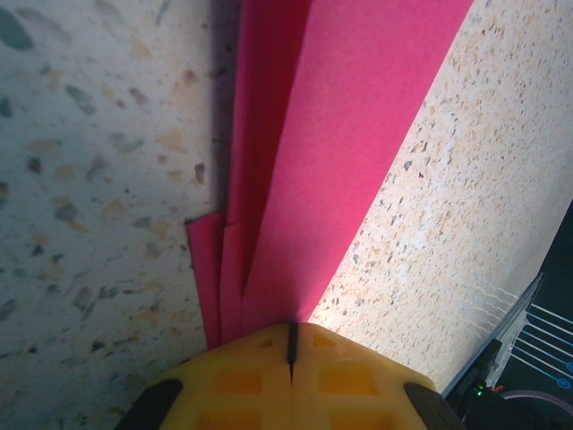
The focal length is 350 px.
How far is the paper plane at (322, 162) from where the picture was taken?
around 6.5 cm
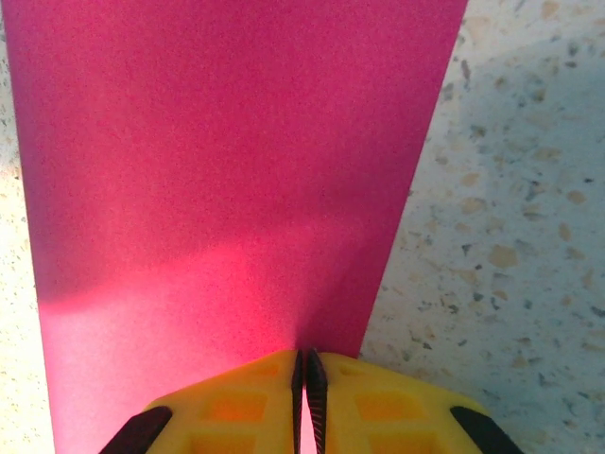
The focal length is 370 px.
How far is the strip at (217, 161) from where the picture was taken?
around 8.7 cm
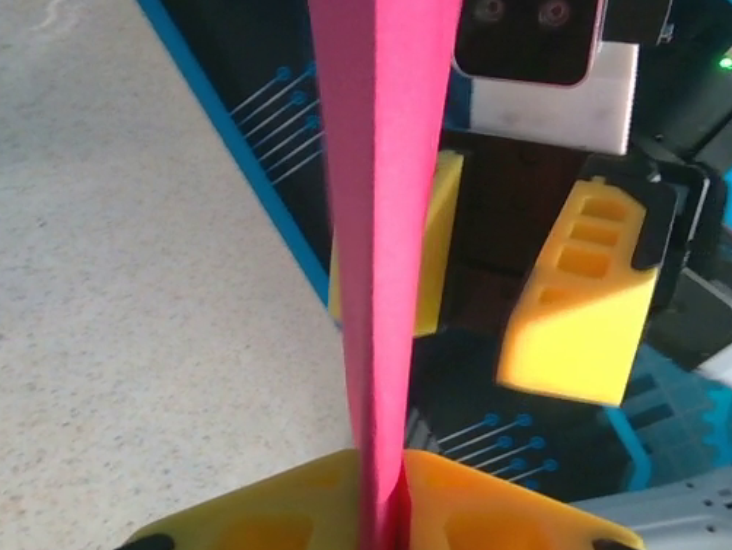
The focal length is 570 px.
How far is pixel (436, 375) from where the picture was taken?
around 78.5 cm
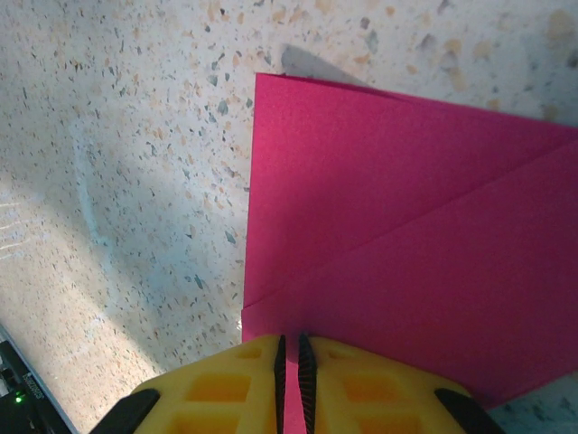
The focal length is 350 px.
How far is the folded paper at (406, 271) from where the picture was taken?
around 6.6 cm
